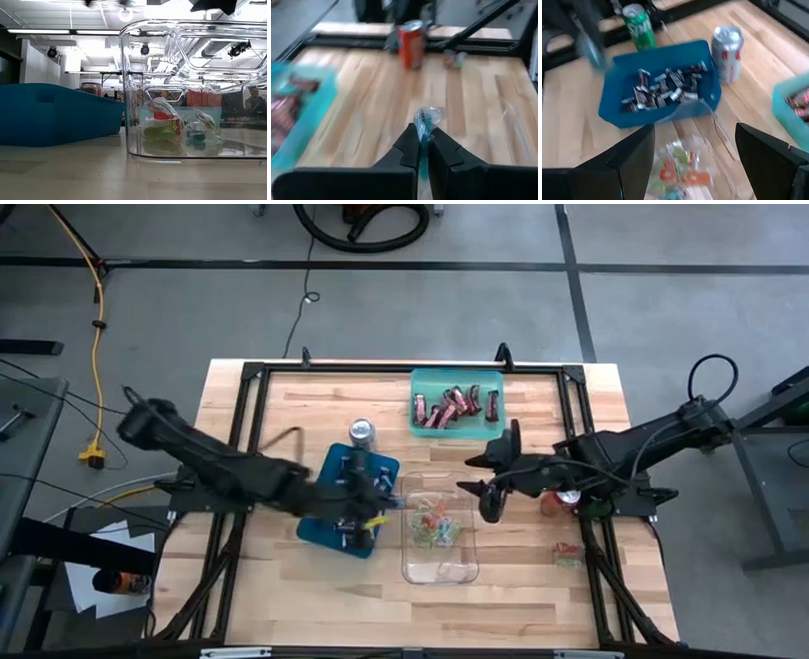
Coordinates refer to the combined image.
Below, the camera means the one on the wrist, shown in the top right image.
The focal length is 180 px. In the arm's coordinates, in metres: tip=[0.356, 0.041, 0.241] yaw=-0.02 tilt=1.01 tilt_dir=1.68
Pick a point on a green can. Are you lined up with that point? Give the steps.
Green can: pixel (636, 19)
Spot straight below the gripper: (715, 196)
Offset right in the picture ≈ -0.155 m
Offset up in the picture ≈ 0.389 m
Picture right, in the arm's axes = (cos(yaw), sin(yaw)) = (cos(-0.02), sin(-0.02)) = (1.000, -0.020)
Picture up, in the arm's axes = (-sin(yaw), cos(yaw)) = (0.020, 1.000)
Move = offset right · picture right + offset up · picture up = -0.155 · (1.000, -0.020) + 0.389 · (0.020, 1.000) = (-0.147, 0.392) m
New position = tip + move = (0.356, 0.041) + (-0.147, 0.392) = (0.209, 0.433) m
Distance to move = √((-0.147)² + 0.392²) = 0.419 m
Lined up (within 0.02 m)? 0.419 ≥ 0.02, so no
